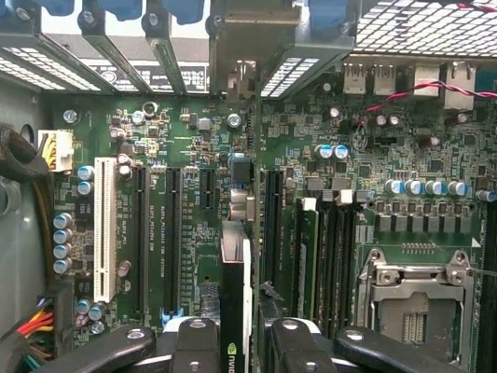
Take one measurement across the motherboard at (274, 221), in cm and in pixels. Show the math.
Real size ≈ 27.3 cm
Edge pixels: (55, 208), (484, 234)
Size in the image = √((484 − 55)² + (234 − 208)²) = 430 px
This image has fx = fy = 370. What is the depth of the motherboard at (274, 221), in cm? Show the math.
Depth = focal length × real size / size in the image = 370 × 27.3 / 430 = 23.5 cm
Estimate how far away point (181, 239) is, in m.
0.229
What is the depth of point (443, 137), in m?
0.231
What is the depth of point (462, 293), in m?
0.232
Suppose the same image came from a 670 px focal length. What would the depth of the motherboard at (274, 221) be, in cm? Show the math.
Depth = focal length × real size / size in the image = 670 × 27.3 / 430 = 42.5 cm
